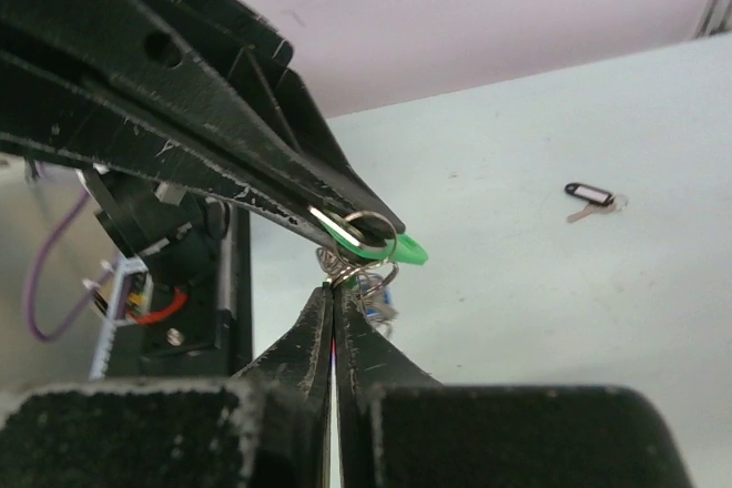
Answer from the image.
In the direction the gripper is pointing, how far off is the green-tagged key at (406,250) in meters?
Around 0.01m to go.
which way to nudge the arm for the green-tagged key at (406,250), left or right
Right, I think.
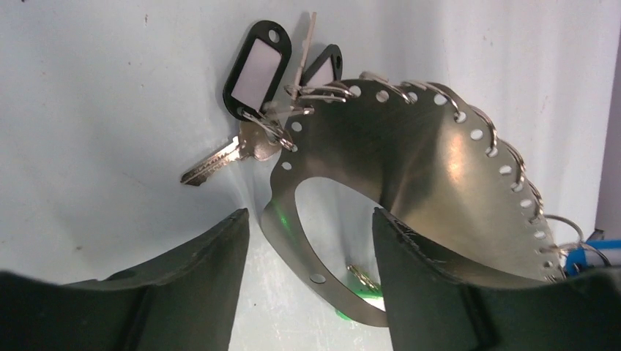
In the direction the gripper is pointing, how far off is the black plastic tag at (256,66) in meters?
Around 0.05m to go.
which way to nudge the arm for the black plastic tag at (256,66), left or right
Left, I think.
